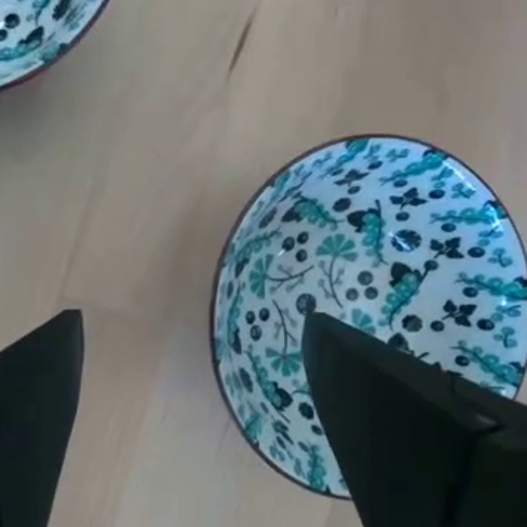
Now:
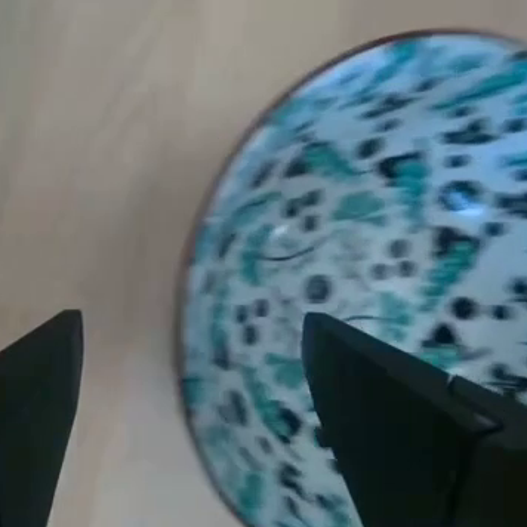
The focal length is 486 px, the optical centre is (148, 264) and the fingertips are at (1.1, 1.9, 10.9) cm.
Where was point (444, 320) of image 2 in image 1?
[398, 332]
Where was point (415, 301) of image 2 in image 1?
[377, 317]
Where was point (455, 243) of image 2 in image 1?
[405, 275]
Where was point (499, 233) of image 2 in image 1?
[433, 268]
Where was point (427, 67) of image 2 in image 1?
[372, 155]
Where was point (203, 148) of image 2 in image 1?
[228, 192]
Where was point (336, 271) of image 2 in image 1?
[319, 292]
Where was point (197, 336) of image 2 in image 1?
[222, 327]
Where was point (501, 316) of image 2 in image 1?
[436, 328]
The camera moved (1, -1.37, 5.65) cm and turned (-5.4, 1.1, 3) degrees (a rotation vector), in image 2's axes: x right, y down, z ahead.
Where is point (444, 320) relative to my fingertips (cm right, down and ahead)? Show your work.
In image 1: (398, 332)
Lens distortion: small
With the camera's turn undone = (398, 332) rotated by (5.4, -1.1, -3) degrees = (386, 273)
Disparity in x = 386 - 444 = -58 px
Pixels from centre = 386 - 148 = 238 px
Depth = (focal length * move right - pixels from centre * move ahead) / disparity = (486 * 1 - 238 * 5.65) / (-58) = (486 - 1344.7) / (-58) = -858.7 / (-58) = 14.8 cm
Right of the camera = (x - centre x) * depth / focal length = (444 - 148) * 14.8 / 486 = 9.0 cm
Down from the camera = (y - centre y) * depth / focal length = (320 - 264) * 14.8 / 486 = 1.7 cm
From the fingertips = (right, down, depth) - fingertips = (9.0, 1.7, 14.8) - (1.1, 1.9, 10.9) = (7.9, -0.2, 3.9) cm
Between the fingers? no
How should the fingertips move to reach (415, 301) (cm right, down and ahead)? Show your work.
In image 1: (377, 317)
Lens distortion: small
With the camera's turn undone = (377, 317) rotated by (5.4, -1.1, -3) degrees = (366, 259)
Disparity in x = 366 - 415 = -49 px
Pixels from centre = 366 - 148 = 218 px
Depth = (focal length * move right - pixels from centre * move ahead) / disparity = (486 * 1 - 218 * 5.65) / (-49) = (486 - 1231.7) / (-49) = -745.7 / (-49) = 15.2 cm
Right of the camera = (x - centre x) * depth / focal length = (415 - 148) * 15.2 / 486 = 8.4 cm
Down from the camera = (y - centre y) * depth / focal length = (301 - 264) * 15.2 / 486 = 1.2 cm
From the fingertips = (right, down, depth) - fingertips = (8.4, 1.2, 15.2) - (1.1, 1.9, 10.9) = (7.3, -0.7, 4.3) cm
Between the fingers? no
